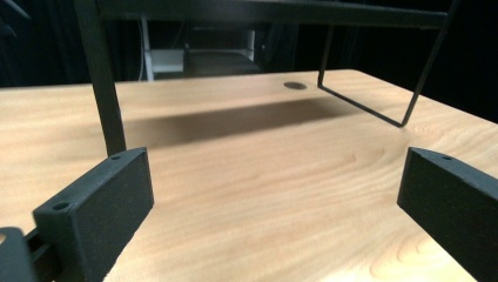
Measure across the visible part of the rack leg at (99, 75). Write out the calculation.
Actual size ~ 1.6 cm
Endpoints: (91, 78), (112, 73)
Size in the image = sqrt((112 - 91)**2 + (78 - 73)**2) = 22 px
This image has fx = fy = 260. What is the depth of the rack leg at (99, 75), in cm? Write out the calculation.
Distance = focal length * actual size / size in the image = 260 * 1.6 / 22 = 18.9 cm
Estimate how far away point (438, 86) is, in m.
1.086
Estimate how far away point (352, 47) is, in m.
1.403
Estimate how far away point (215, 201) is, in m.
0.252
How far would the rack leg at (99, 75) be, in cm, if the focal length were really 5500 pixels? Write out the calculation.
Distance = focal length * actual size / size in the image = 5500 * 1.6 / 22 = 400.0 cm
